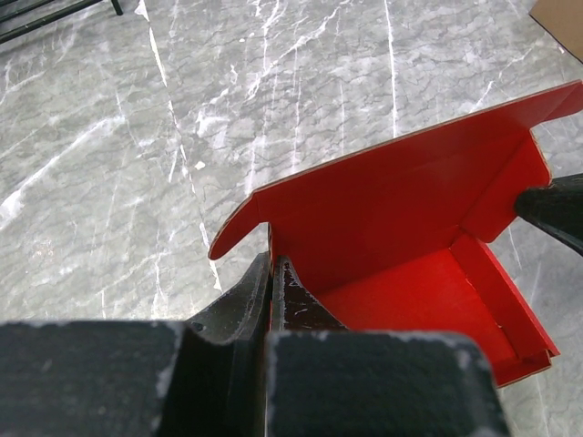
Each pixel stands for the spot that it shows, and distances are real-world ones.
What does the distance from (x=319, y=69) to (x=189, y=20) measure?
0.386 feet

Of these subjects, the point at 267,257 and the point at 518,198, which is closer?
the point at 267,257

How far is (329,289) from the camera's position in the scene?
0.712ft

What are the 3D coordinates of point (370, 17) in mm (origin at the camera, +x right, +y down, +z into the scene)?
(70, -179, 311)

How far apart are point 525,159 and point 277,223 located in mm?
111

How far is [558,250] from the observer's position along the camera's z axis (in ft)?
0.79

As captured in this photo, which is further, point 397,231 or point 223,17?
point 223,17

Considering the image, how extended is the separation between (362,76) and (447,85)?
7.1cm

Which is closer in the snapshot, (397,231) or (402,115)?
(397,231)

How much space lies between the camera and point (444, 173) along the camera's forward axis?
15.0cm

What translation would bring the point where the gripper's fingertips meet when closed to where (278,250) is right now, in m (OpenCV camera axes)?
(0.001, -0.005, 0.003)

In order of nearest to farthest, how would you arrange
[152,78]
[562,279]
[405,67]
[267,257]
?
1. [267,257]
2. [562,279]
3. [152,78]
4. [405,67]

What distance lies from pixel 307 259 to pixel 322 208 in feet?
0.14

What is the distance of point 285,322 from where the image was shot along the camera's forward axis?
79mm

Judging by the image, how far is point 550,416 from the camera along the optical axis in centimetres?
20.1

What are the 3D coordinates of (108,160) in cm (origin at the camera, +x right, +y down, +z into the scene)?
(-12.4, -4.1, 24.3)

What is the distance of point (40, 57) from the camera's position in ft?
0.89

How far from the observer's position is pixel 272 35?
11.64 inches

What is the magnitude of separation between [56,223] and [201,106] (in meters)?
0.13

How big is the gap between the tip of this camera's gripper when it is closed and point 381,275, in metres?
0.10

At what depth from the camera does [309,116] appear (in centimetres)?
26.7

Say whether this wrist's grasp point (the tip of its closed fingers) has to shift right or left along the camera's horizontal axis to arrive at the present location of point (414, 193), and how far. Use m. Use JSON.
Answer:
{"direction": "right", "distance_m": 0.061}

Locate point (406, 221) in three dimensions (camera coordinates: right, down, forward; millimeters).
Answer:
(58, 0, 176)

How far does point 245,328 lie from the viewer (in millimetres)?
75

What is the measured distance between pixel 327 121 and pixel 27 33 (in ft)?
0.81

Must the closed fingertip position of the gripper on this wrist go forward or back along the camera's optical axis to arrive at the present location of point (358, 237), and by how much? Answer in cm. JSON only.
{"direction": "forward", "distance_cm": 2.2}

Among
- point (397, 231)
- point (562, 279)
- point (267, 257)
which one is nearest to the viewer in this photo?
point (267, 257)
